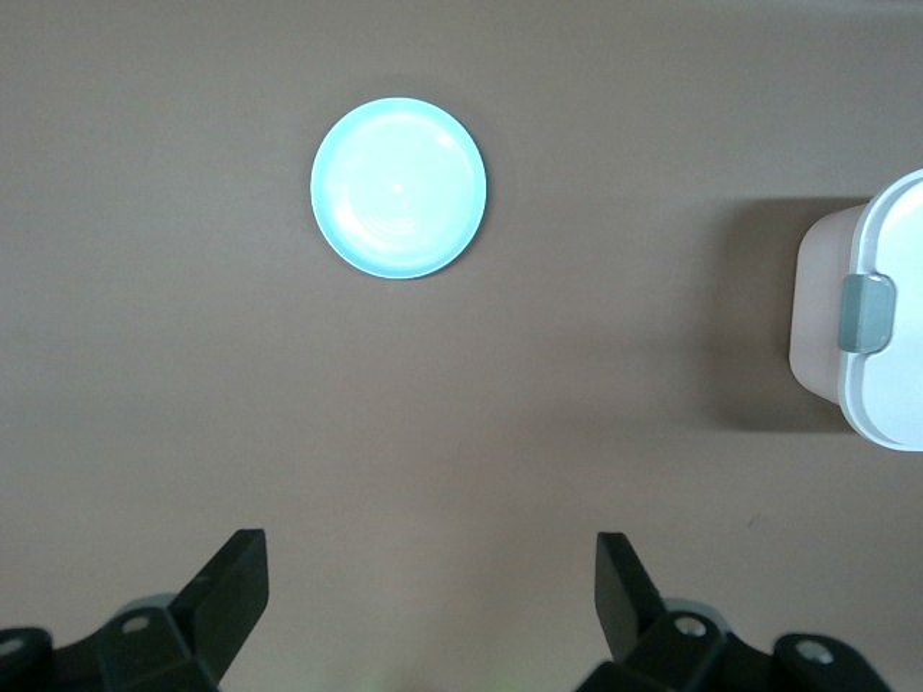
* **true width of the blue plate at x=398, y=179:** 18.5 centimeters
